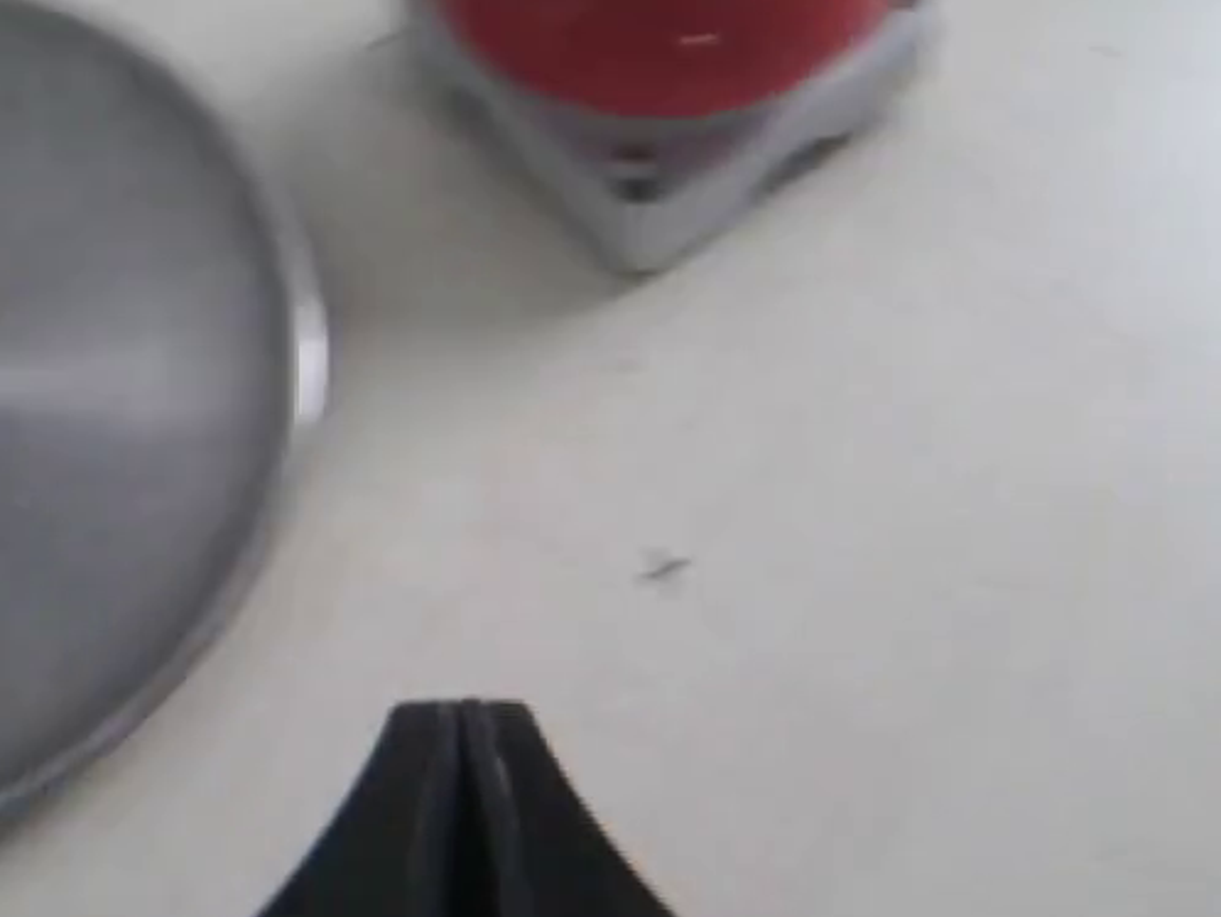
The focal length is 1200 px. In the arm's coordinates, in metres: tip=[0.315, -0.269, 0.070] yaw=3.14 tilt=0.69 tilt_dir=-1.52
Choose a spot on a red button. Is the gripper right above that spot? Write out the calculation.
Red button: pixel (638, 25)
Going straight down, the gripper lands at: (487, 828)
Gap right in the picture ≈ 0.028 m
Gap up in the picture ≈ 0.132 m
Picture right, in the arm's axes = (cos(yaw), sin(yaw)) = (cos(3.14), sin(3.14)) = (-1.000, 0.002)
Picture up, in the arm's axes = (-sin(yaw), cos(yaw)) = (-0.002, -1.000)
Move = gap right × picture right + gap up × picture up = 0.028 × (-1.000, 0.002) + 0.132 × (-0.002, -1.000) = (-0.028, -0.132) m
New position = tip + move = (0.315, -0.269) + (-0.028, -0.132) = (0.287, -0.401) m
Distance to move = √((-0.028)² + (-0.132)²) = 0.135 m
Lined up (within 0.02 m)? 0.135 ≥ 0.02, so no
